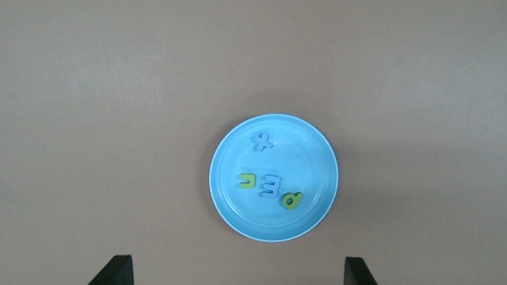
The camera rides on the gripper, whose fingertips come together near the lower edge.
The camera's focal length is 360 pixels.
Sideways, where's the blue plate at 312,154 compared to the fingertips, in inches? 3.6 inches to the right, more or less.
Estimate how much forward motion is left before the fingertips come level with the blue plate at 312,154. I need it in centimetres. Around 41.3 centimetres forward.
